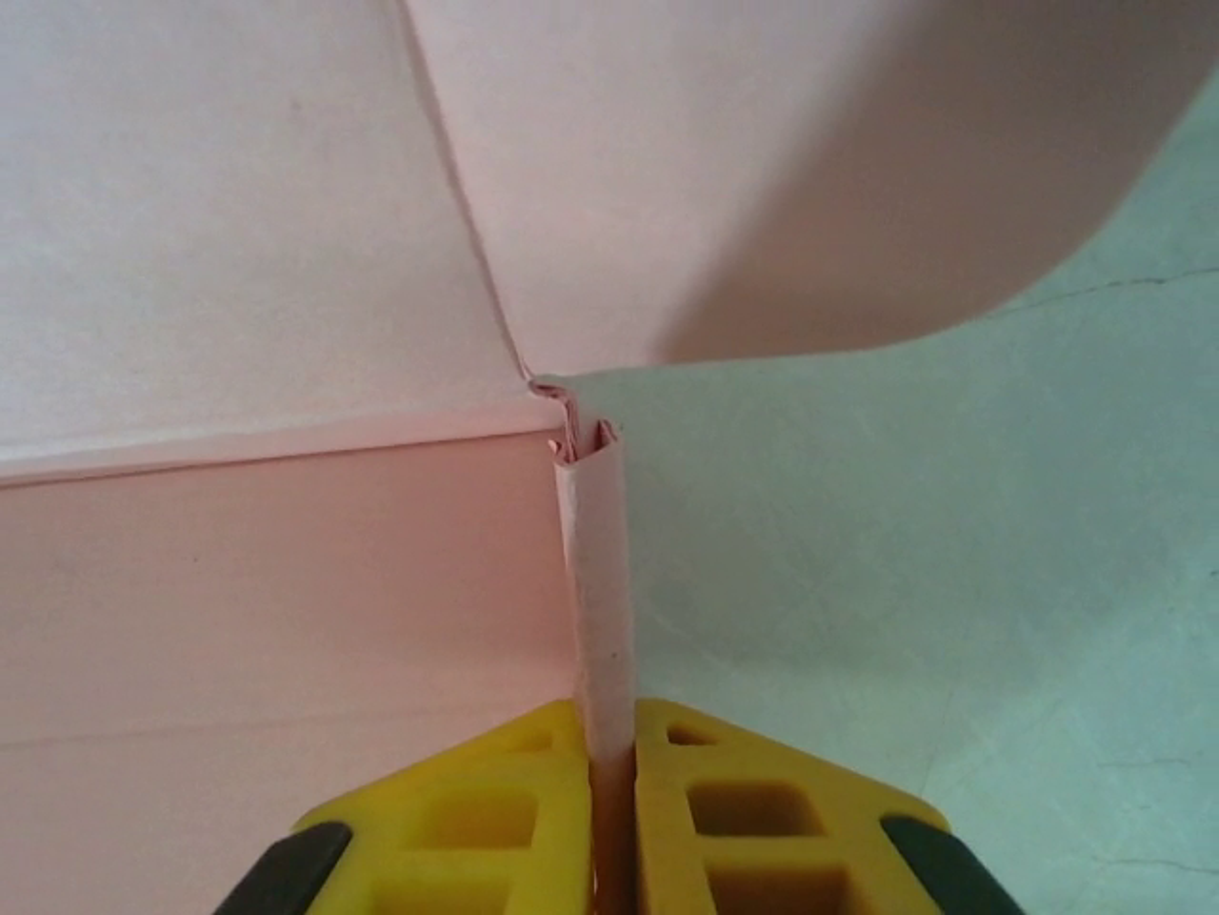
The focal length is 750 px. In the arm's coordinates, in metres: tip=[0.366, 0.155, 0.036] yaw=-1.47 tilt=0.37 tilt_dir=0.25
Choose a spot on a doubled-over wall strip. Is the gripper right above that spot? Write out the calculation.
Doubled-over wall strip: pixel (595, 574)
Spot straight below the gripper: (620, 672)
Error right in the image ≈ -0.002 m
Error up in the image ≈ 0.024 m
Image right, in the arm's axes = (cos(yaw), sin(yaw)) = (cos(-1.47), sin(-1.47)) = (0.101, -0.995)
Image up, in the arm's axes = (-sin(yaw), cos(yaw)) = (0.995, 0.101)
Move = error right · image right + error up · image up = -0.002 · (0.101, -0.995) + 0.024 · (0.995, 0.101) = (0.024, 0.004) m
Goal = tip + move = (0.366, 0.155) + (0.024, 0.004) = (0.390, 0.159) m
Length of the move = √(0.024² + 0.004²) = 0.024 m
Lined up (within 0.02 m)? 0.024 ≥ 0.02, so no
